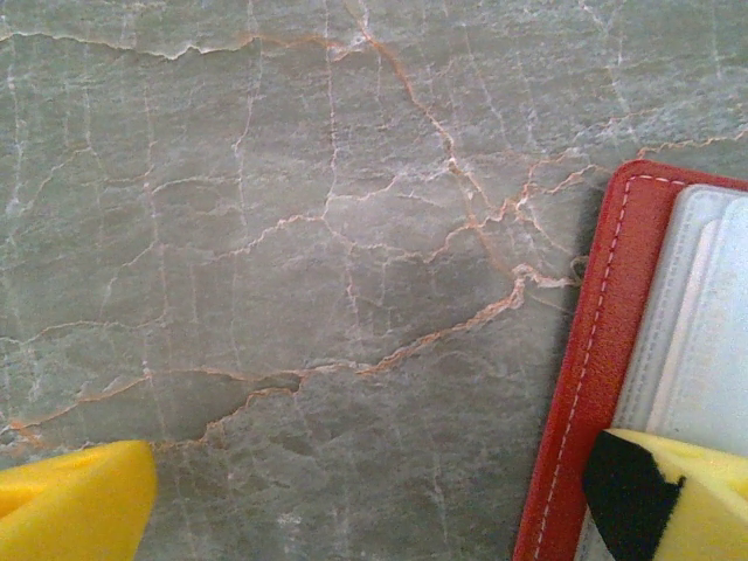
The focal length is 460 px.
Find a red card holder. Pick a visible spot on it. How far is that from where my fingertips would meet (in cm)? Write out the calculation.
Where the fingertips would meet: pixel (374, 451), depth ≈ 9.4 cm
Red card holder: pixel (643, 189), depth ≈ 9.3 cm
Forward = object depth − fingertip depth = 9.3 − 9.4 = -0.1 cm
Right of the fingertips ≈ 5.5 cm
Down from the fingertips ≈ -5.3 cm
Total distance = √(forward² + right² + down²) = √((-0.1)² + 5.5² + (-5.3)²) = 7.6 cm
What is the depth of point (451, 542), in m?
0.10
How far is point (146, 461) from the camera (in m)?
0.09
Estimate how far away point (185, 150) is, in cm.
11.0
